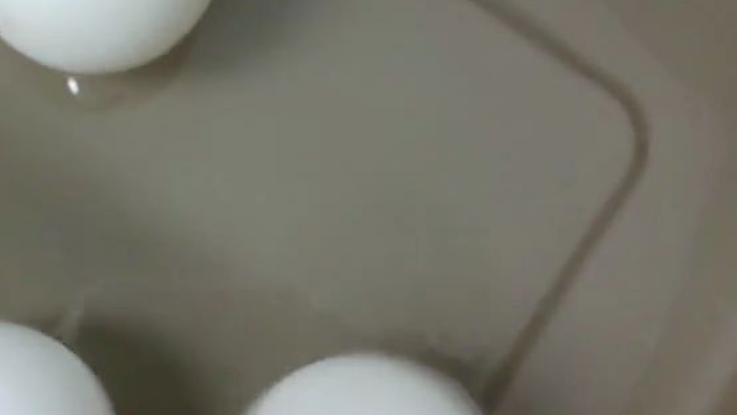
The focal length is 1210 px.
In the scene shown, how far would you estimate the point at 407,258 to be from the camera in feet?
0.687

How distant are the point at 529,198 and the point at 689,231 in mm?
29

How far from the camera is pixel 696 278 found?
221 mm

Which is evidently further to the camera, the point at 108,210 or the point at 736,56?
the point at 736,56

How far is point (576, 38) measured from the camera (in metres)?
0.219

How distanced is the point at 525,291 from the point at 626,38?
0.049m

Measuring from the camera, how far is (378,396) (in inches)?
6.94

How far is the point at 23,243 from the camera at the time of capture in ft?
0.635

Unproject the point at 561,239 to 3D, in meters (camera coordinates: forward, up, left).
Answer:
(0.216, -0.006, -0.033)

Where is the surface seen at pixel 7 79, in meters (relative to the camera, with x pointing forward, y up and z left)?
(0.195, 0.021, 0.059)

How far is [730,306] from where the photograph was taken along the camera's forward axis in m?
0.222

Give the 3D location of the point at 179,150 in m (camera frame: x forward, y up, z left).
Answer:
(0.201, 0.010, 0.032)

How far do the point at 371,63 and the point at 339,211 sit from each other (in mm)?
26

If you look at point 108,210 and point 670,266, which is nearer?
point 108,210

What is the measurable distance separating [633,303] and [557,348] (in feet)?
0.052

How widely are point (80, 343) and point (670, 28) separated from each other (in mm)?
118

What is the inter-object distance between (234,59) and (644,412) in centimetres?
9.4

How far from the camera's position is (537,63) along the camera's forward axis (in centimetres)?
21.7

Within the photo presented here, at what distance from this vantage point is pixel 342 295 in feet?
0.677

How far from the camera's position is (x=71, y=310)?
0.638ft
